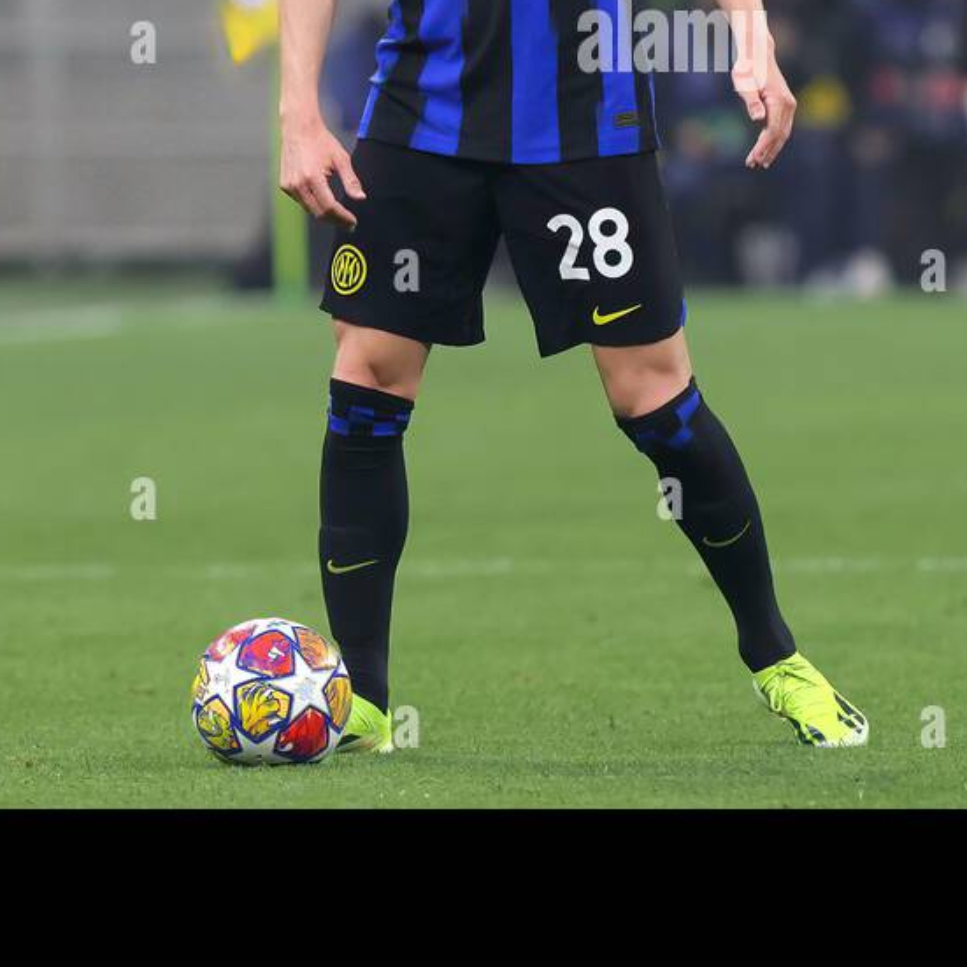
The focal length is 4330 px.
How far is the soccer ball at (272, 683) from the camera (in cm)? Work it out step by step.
Opposite edges: (190, 696), (354, 696)
True span ≈ 28.1 cm
Span in the image = 354 - 190 = 164 px
Depth = focal length × true span / span in the image = 4330 × 28.1 / 164 = 741.9 cm
